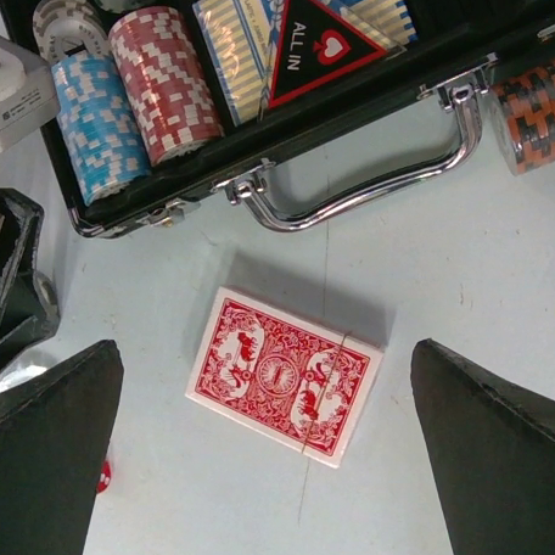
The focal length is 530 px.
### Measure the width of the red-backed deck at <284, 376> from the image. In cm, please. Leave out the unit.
8.9

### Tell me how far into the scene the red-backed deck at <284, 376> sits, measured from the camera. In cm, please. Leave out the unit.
26.6

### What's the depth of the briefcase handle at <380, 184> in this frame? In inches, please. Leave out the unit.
9.9

